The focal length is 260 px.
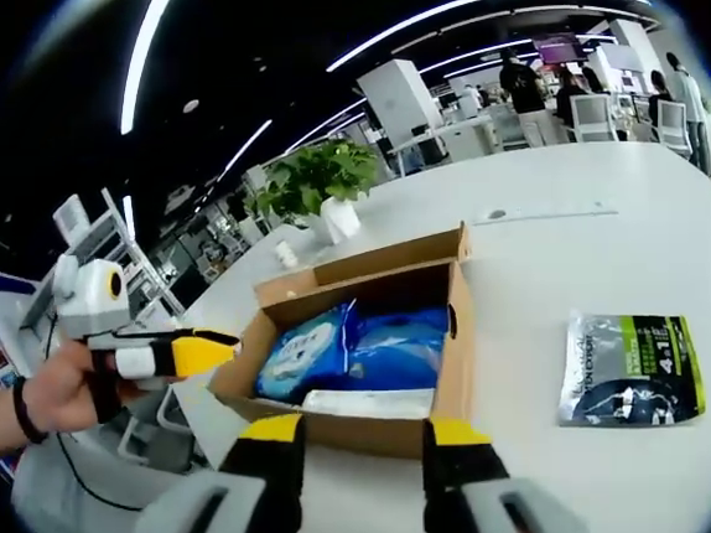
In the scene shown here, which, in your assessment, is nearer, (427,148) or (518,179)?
(518,179)

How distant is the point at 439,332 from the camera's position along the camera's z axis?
21.3cm

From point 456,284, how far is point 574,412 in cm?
15.2

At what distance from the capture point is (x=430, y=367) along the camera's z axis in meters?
0.19

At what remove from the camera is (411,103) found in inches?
177.37

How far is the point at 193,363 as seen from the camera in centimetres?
15.9

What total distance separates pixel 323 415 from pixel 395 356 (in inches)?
3.16

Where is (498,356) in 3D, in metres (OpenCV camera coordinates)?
(0.140, 0.085, 0.217)

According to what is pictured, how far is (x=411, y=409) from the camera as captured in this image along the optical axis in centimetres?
15.2

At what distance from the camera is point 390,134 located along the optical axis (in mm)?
5142

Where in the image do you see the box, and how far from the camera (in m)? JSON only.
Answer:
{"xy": [451, 350], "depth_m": 0.157}

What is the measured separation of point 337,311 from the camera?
308mm

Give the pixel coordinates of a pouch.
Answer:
(631,368)

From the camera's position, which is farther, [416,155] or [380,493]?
[416,155]

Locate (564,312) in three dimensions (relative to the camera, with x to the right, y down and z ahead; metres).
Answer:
(0.220, 0.042, 0.208)

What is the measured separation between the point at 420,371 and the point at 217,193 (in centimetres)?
674.4

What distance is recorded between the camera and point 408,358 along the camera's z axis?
0.20 m

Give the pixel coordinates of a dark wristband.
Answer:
[21, 408]

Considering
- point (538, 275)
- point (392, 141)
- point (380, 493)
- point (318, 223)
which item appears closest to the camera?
point (380, 493)

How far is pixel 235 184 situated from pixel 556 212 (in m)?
6.71
